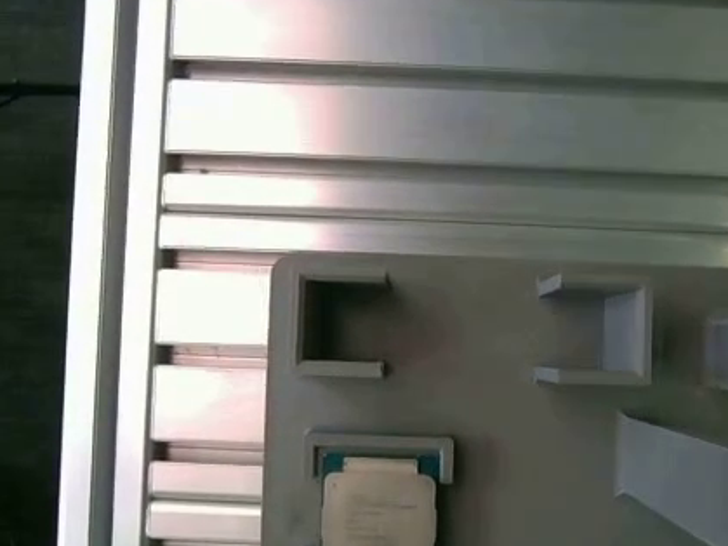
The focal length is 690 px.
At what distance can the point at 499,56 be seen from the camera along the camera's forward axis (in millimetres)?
293

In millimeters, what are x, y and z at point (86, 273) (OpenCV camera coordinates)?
(-115, 1, 292)

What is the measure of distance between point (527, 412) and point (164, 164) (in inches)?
7.18

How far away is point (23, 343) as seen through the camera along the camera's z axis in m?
1.171

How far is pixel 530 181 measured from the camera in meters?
0.288

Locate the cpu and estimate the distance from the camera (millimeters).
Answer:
(379, 524), 255 millimeters

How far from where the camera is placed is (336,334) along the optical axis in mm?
279

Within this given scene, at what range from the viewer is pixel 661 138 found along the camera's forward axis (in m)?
0.286

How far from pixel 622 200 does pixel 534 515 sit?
5.29 inches

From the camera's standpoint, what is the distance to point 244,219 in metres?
0.293

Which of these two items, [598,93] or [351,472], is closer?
[351,472]

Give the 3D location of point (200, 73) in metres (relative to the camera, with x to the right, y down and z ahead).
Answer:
(-0.069, -0.084, 0.302)

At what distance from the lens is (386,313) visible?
0.279 meters

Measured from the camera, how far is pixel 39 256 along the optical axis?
3.897 ft

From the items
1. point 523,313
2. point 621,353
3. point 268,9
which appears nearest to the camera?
point 621,353

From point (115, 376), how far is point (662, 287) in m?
0.229
